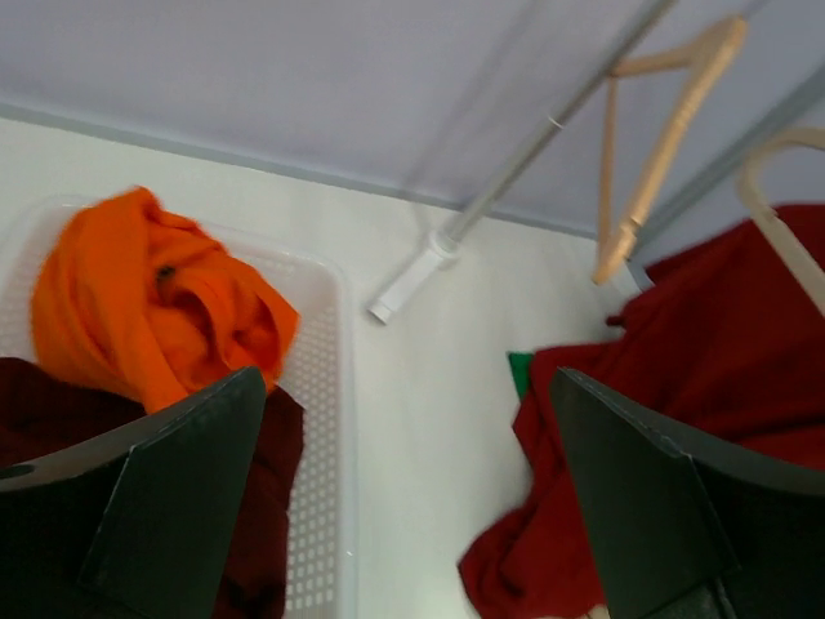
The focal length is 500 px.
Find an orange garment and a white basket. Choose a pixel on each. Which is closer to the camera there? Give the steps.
Orange garment: at (147, 312), depth ≈ 32.4 cm
White basket: at (316, 379), depth ≈ 45.7 cm
Comparison: 32.4 < 45.7
Answer: orange garment
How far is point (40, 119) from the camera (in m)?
0.564
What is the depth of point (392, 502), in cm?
49.8
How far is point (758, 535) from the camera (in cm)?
6.2
